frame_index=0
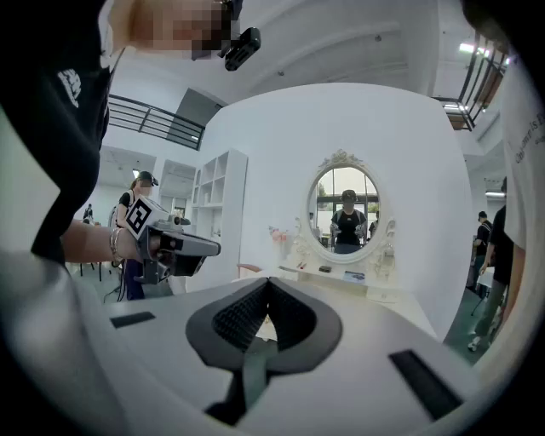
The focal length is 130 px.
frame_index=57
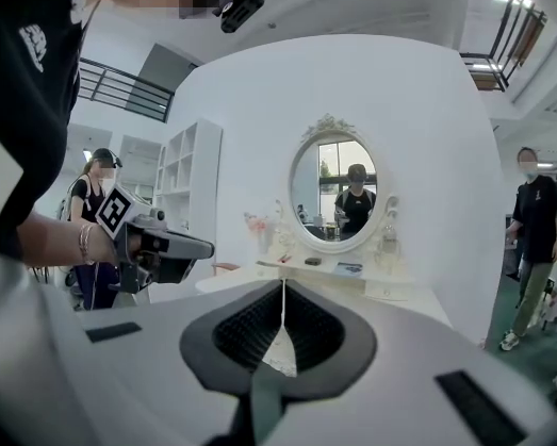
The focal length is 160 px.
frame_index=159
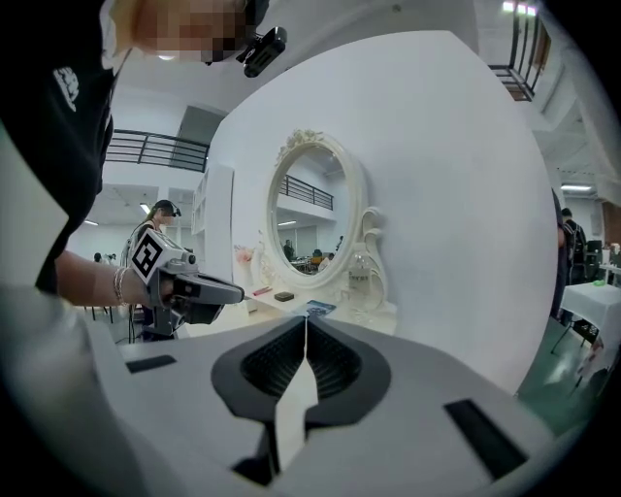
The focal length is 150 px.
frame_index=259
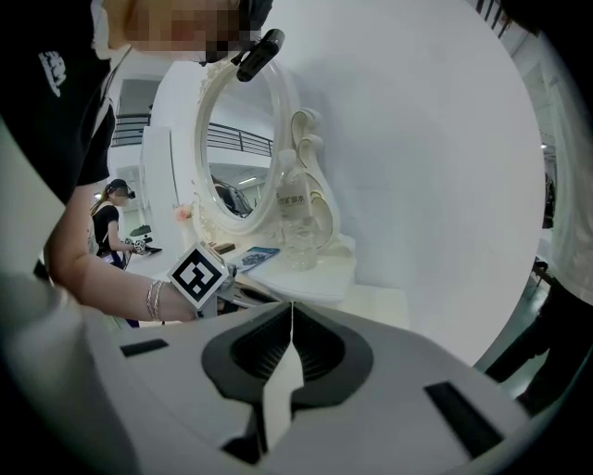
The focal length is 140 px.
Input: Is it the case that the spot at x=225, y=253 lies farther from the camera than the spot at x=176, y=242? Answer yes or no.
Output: No.
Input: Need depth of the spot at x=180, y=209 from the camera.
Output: Estimated at 0.60 meters.
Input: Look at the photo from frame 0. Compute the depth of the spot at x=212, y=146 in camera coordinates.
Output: Around 2.28 meters.
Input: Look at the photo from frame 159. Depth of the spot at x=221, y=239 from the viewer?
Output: 1.27 meters from the camera.
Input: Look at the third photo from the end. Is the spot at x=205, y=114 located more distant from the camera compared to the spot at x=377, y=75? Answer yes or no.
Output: Yes.
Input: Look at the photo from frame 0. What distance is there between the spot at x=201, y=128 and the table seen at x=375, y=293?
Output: Around 4.47 meters.
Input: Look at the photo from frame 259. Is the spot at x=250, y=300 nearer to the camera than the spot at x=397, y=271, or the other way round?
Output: Should be the spot at x=250, y=300.
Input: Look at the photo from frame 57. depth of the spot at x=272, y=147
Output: That's 1.02 meters.
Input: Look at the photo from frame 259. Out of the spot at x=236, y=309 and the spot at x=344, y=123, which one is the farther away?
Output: The spot at x=344, y=123 is farther.
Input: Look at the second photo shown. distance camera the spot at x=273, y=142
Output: About 1.01 meters.
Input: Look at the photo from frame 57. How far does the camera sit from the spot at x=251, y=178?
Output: Looks like 1.13 meters.
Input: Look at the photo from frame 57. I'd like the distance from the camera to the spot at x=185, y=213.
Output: Depth: 1.28 meters.
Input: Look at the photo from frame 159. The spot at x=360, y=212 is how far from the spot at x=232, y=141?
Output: It's about 1.96 meters.
